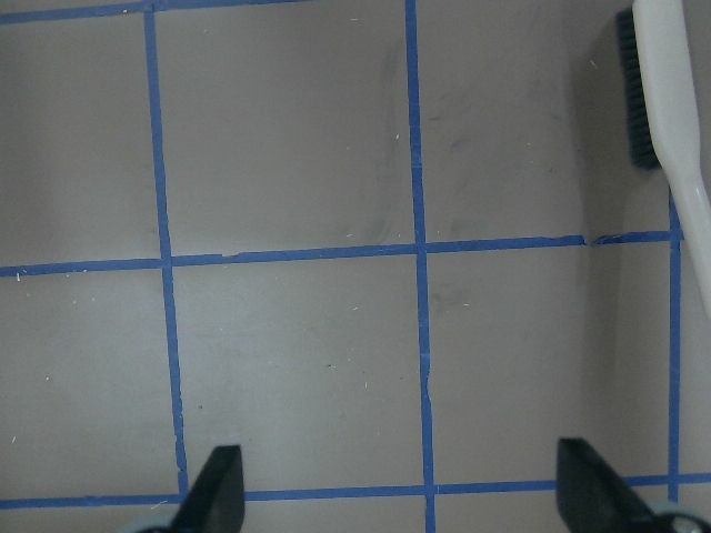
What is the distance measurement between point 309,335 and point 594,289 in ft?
0.902

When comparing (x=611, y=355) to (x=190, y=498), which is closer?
(x=190, y=498)

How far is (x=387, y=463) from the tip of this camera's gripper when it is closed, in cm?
37.2

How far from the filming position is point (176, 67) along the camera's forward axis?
479 mm

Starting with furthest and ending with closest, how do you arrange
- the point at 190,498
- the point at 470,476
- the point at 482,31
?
1. the point at 470,476
2. the point at 482,31
3. the point at 190,498

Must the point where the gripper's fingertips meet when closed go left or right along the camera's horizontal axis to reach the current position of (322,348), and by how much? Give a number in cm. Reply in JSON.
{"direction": "left", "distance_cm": 4.5}

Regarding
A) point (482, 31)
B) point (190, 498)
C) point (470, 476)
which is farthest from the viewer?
point (470, 476)

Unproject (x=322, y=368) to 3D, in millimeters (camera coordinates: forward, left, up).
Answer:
(501, 33, -97)

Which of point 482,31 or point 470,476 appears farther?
point 470,476

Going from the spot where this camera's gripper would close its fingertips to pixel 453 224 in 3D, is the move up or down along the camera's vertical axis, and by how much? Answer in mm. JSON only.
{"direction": "up", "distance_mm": 99}

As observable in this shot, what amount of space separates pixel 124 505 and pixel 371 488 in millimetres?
249

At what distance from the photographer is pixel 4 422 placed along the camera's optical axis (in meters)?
0.514

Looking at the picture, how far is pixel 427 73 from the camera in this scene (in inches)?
18.66

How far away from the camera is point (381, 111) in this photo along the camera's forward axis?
1.569ft

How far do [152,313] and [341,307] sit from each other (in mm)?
184

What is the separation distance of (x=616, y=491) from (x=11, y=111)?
571mm

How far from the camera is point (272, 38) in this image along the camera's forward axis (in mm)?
474

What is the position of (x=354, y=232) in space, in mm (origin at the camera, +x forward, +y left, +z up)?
(489, 2, 34)

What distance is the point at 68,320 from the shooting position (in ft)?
1.651

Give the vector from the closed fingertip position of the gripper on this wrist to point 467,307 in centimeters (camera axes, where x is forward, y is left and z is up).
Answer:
(33.1, -9.3, 2.1)

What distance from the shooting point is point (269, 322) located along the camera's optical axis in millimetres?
498

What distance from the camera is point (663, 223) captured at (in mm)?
480

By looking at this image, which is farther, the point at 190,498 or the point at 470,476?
the point at 470,476

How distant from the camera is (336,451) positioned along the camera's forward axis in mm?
507

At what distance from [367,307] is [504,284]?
0.132 metres

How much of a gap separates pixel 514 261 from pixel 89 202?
0.409 metres

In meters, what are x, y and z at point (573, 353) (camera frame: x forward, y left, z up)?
(0.493, -0.207, -0.082)
